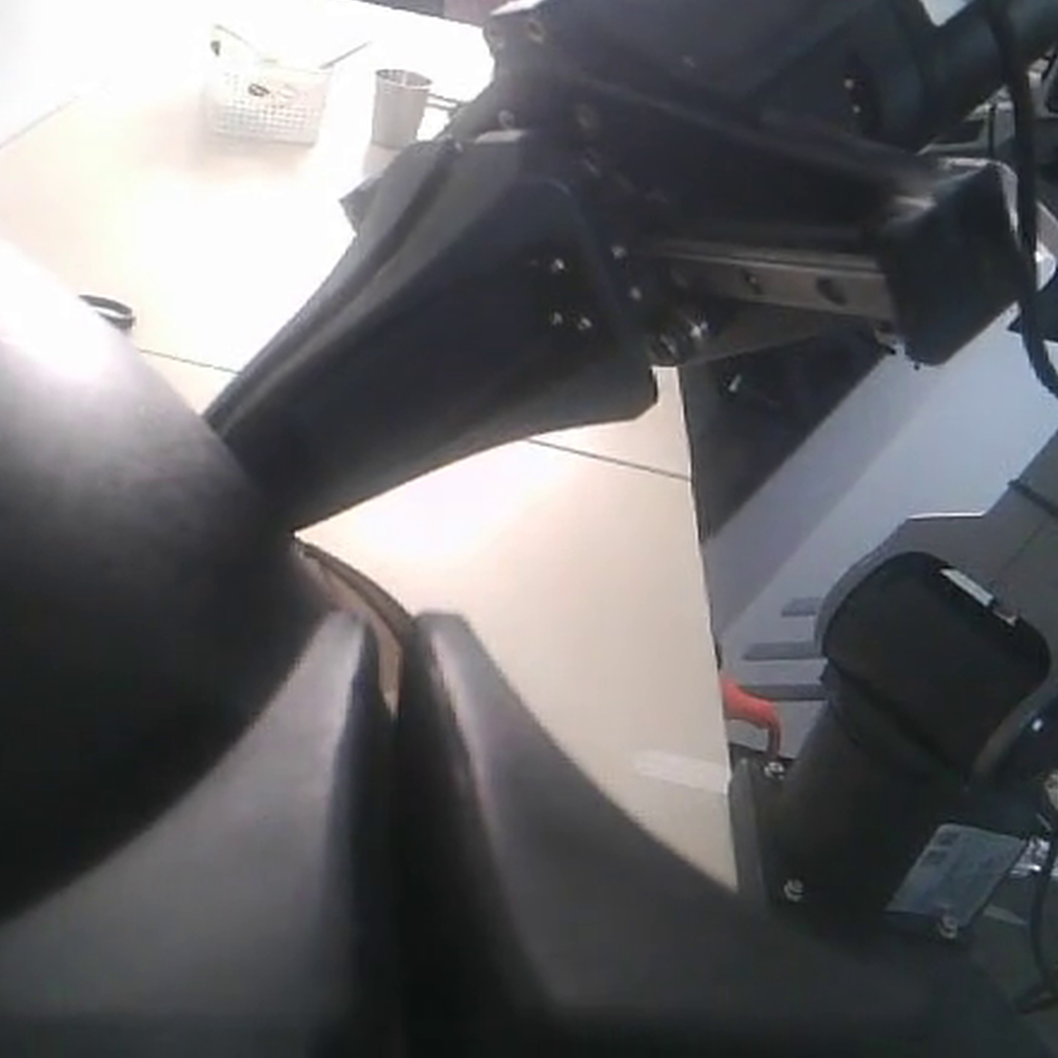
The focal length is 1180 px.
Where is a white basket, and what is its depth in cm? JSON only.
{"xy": [253, 99], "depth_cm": 119.0}
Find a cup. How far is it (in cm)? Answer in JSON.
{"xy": [401, 92], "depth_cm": 122.4}
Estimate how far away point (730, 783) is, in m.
0.58
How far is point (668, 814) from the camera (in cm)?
53.7
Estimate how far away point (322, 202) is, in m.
1.10
